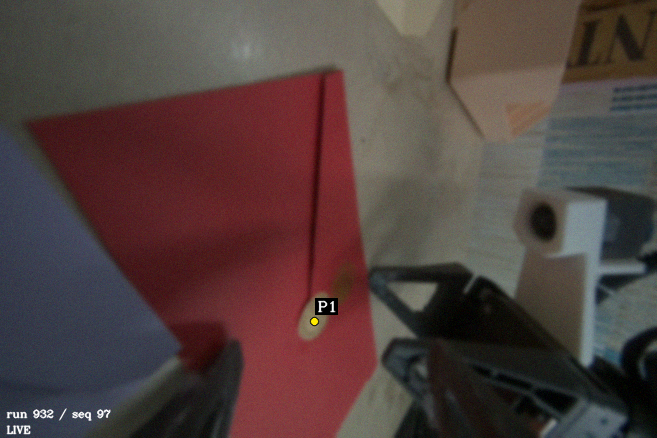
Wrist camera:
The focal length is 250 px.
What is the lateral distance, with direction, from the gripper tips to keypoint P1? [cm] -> left: 1.4 centimetres
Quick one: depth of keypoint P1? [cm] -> approximately 13.8 centimetres
